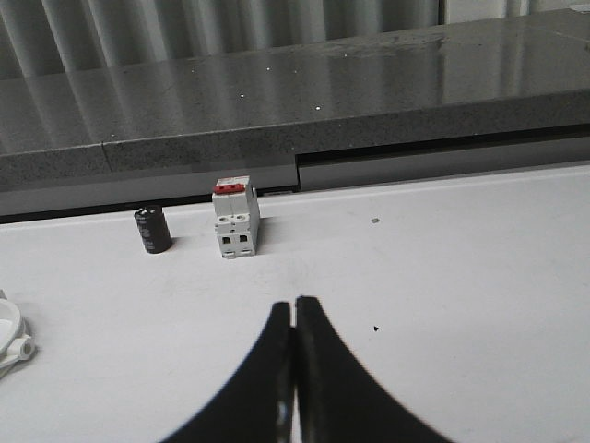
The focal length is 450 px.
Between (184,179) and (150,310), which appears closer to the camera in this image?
(150,310)

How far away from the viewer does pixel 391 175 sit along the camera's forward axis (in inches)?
22.62

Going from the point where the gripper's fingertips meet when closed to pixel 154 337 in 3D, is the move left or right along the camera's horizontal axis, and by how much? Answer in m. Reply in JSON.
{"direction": "left", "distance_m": 0.118}

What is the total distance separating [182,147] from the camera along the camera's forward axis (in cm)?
54.7

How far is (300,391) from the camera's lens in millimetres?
95

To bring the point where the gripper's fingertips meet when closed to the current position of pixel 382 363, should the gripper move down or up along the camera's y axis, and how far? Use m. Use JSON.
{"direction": "down", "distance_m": 0.077}

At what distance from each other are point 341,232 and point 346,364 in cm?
40.7

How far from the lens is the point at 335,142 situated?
0.537 meters

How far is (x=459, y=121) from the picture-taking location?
519mm

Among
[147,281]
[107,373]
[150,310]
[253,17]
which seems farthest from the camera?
[253,17]

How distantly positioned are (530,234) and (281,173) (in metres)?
0.284

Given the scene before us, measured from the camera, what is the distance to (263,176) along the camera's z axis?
57.4 centimetres

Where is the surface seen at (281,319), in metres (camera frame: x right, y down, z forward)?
(-0.002, 0.024, 0.101)

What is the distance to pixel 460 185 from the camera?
0.545m

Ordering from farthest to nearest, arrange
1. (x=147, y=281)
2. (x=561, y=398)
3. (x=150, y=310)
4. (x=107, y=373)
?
(x=147, y=281) → (x=150, y=310) → (x=107, y=373) → (x=561, y=398)

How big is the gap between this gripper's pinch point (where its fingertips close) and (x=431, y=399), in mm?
219

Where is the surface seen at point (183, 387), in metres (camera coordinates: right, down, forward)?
(-0.078, 0.127, 0.331)

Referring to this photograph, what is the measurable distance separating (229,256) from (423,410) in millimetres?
244

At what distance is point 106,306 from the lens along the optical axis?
0.425m

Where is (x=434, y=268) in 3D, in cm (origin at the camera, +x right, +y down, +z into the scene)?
(12.9, 5.2, 41.3)

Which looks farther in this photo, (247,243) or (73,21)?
(73,21)

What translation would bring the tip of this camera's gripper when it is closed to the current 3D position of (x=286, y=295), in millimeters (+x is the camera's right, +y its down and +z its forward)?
(-8, 44, 290)

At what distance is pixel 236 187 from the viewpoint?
456mm

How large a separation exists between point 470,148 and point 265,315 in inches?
13.24

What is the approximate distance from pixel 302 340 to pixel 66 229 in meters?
0.558

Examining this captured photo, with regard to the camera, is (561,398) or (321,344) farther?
(561,398)

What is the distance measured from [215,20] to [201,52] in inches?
3.47
